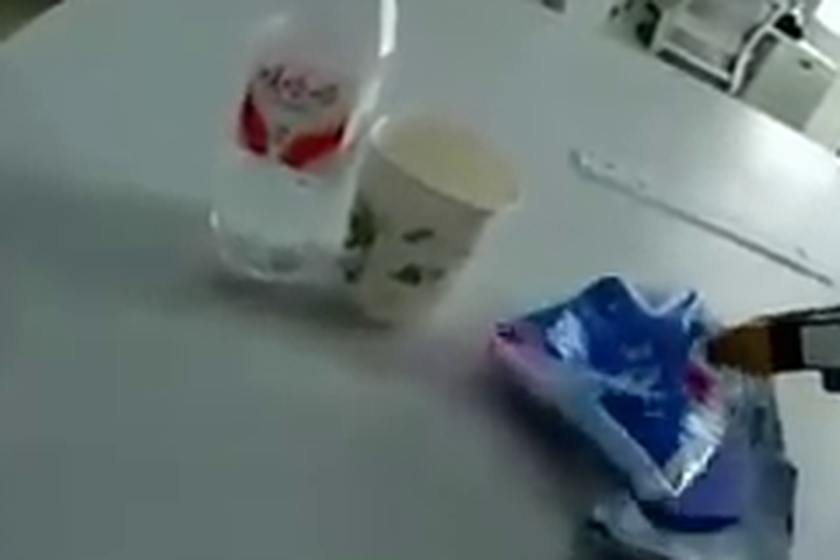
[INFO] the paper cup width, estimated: 58 millimetres
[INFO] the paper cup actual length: 91 millimetres
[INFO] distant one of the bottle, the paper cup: the paper cup
